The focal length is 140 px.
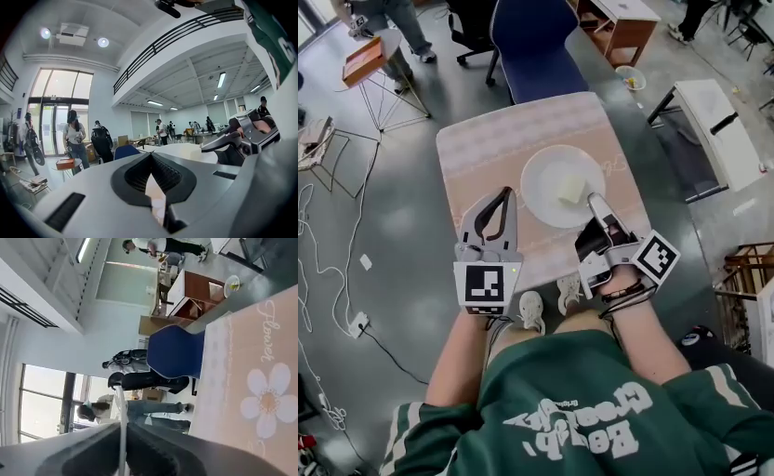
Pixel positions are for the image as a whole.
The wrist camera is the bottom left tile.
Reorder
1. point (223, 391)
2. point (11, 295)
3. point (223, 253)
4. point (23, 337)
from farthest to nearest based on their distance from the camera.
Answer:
point (23, 337), point (11, 295), point (223, 253), point (223, 391)

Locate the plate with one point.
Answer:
[122,466]

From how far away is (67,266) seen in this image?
2.276 meters

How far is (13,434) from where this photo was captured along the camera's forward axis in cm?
270.4

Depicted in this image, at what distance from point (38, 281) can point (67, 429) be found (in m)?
3.938

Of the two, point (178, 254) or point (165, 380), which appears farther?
point (178, 254)

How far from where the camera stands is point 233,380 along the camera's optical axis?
1.323 feet

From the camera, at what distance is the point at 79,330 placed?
324.6cm

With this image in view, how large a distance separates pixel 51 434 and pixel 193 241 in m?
6.778

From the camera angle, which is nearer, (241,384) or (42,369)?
(241,384)

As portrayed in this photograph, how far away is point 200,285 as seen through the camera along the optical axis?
4.885ft

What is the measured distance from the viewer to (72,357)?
3.445 meters

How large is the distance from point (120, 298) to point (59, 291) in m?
1.908

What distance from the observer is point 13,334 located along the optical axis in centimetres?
284.4

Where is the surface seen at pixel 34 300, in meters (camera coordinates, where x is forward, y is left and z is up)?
(1.517, 1.694, 0.870)

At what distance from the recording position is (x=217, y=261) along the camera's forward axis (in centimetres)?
180.5

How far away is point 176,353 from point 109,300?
345.1 cm

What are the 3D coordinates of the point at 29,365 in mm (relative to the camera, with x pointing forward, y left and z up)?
(3128, 3510, -264)
